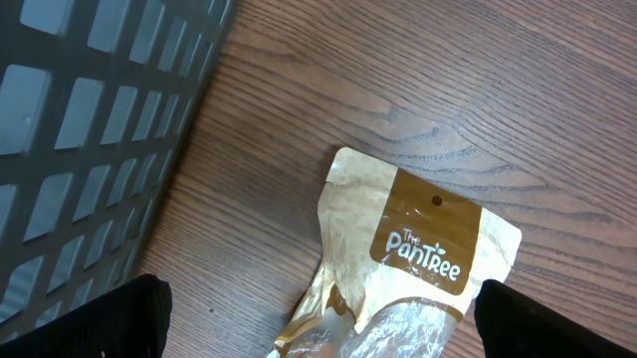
### Tell me how far into the scene the point at 220,238 sits, measured from the camera. I need it in millimeters. Number only.
265

### Tell me how far into the scene the point at 335,311 sits, measured from the camera. I need it in millimeters. Number only.
234

### Tell me how far into the scene the point at 343,129 sits, measured from the camera. I need it in millimeters. Number only.
246

### Tell me how far into the scene the point at 307,329 sits, measured from the camera. I need it in millimeters. Number only.
242

### Tell me how far into the scene the point at 159,16 sits, measured from the camera. I need it in millimeters. Number only.
130

